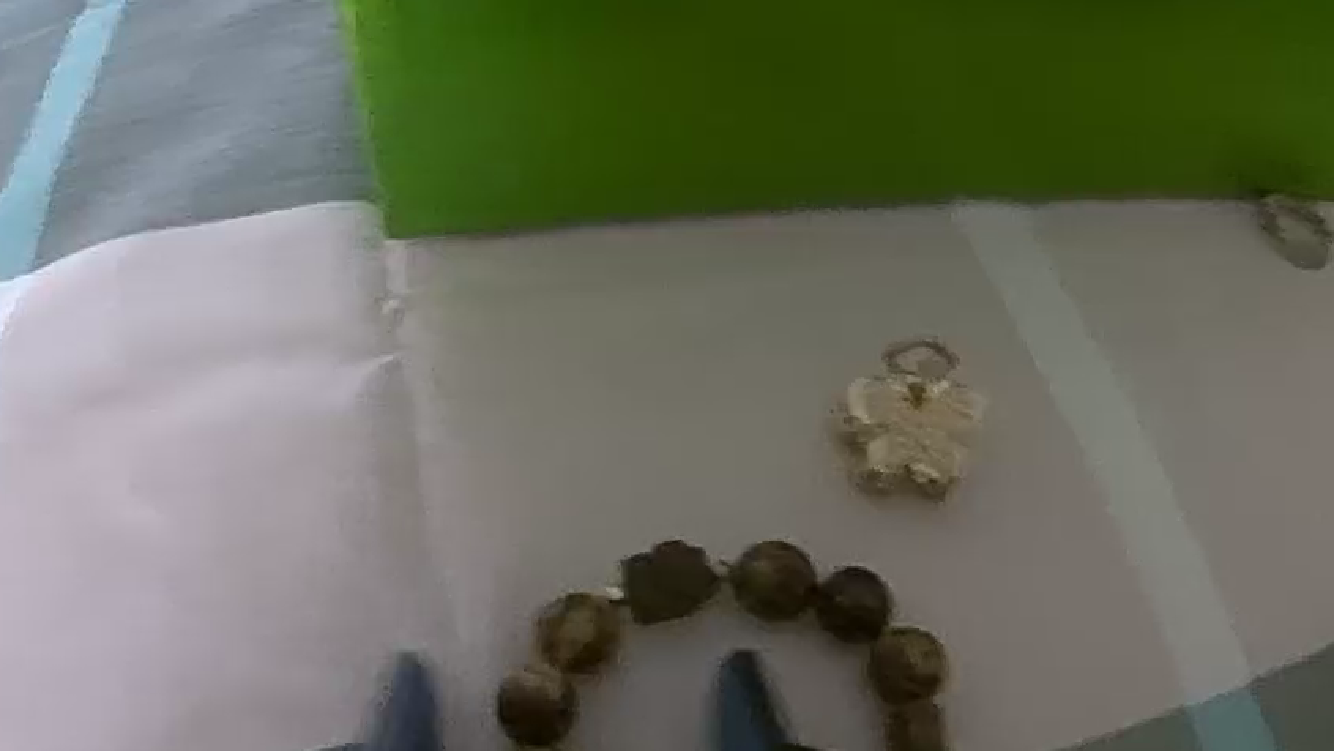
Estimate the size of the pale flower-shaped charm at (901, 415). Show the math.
True size ≈ 2.1 cm
Endpoints: (869, 376), (956, 481)
Size in the image = sqrt((956 - 869)^2 + (481 - 376)^2) = 136 px
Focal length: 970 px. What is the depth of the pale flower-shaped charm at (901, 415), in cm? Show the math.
Depth = focal length * true size / size in the image = 970 * 2.1 / 136 = 15.0 cm
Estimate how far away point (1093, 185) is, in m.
0.18
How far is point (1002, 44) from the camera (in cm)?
15.3
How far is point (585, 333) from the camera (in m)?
0.17
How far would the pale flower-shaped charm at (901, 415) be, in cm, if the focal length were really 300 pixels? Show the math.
Depth = focal length * true size / size in the image = 300 * 2.1 / 136 = 4.6 cm
